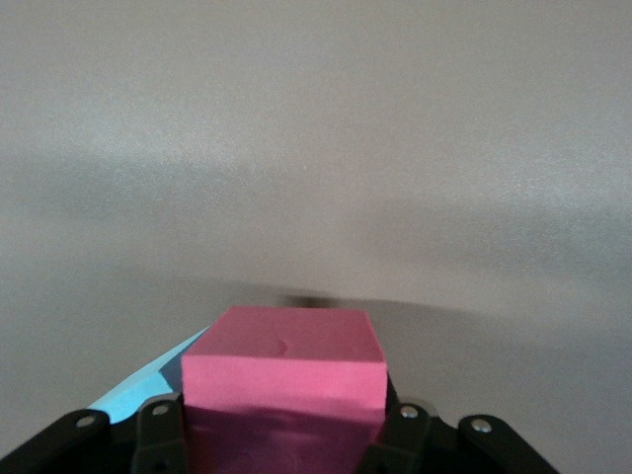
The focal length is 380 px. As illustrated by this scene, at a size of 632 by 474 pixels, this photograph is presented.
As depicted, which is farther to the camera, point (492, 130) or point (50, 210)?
point (50, 210)

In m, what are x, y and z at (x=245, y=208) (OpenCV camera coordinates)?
(-0.038, -0.017, 0.200)

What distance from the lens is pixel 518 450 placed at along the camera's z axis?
0.314 ft

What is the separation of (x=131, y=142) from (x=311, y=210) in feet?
0.340

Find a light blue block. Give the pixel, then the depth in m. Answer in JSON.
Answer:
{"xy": [149, 381], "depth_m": 0.154}

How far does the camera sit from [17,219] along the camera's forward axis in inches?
8.60

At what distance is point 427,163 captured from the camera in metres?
0.186

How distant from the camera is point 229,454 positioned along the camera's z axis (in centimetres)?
11.3

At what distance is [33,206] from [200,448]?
0.601 ft

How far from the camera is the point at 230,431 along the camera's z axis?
0.368 feet

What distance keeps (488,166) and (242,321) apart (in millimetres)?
134

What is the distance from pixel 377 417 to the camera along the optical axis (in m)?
0.112

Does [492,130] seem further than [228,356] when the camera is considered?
Yes

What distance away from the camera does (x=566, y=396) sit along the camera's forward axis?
0.192 meters

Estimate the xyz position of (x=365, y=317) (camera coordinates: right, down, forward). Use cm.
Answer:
(1.9, 3.2, 15.9)

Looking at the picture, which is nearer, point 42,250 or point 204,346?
point 204,346

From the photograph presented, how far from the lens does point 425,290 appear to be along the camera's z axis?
0.193 m

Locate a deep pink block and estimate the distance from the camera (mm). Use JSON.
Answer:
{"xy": [285, 370], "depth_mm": 110}

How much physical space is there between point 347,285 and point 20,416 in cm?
22.0
